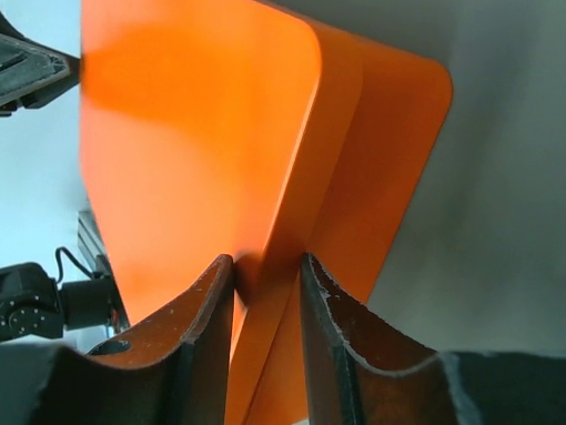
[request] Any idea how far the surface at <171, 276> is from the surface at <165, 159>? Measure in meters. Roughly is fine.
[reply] 0.05 m
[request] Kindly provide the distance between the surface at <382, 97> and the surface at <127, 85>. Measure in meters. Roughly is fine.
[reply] 0.16 m
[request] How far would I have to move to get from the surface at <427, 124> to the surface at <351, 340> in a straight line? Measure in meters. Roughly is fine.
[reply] 0.10 m
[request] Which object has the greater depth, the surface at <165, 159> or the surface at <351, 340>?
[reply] the surface at <165, 159>
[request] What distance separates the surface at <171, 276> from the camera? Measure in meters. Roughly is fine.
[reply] 0.18 m
